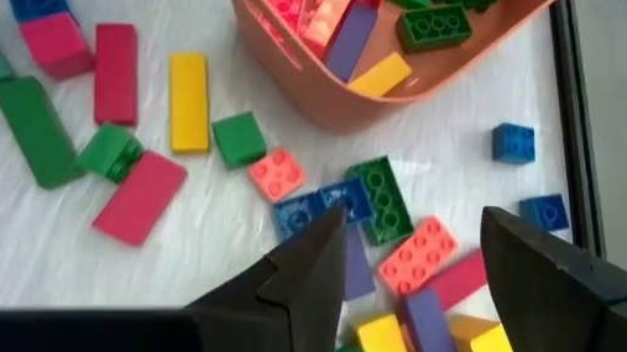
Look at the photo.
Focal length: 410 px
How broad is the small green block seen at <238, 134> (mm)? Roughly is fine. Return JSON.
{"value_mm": 29}

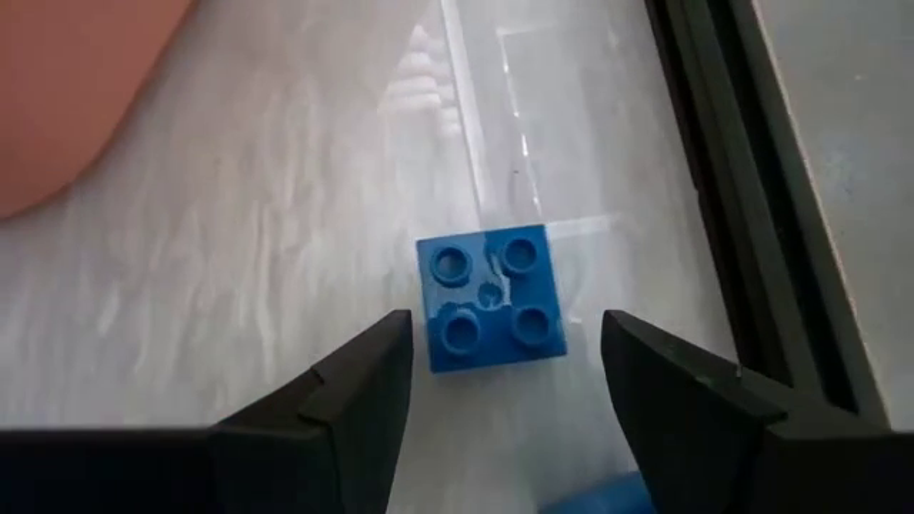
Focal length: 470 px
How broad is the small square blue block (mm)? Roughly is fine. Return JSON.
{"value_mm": 30}

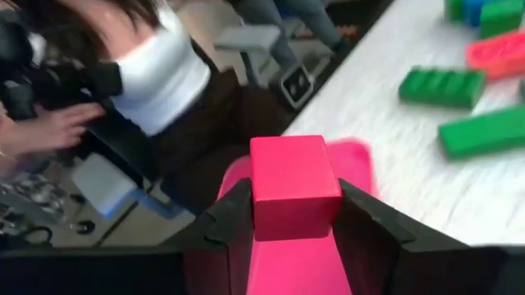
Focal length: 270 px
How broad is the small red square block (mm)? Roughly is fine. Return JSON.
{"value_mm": 29}

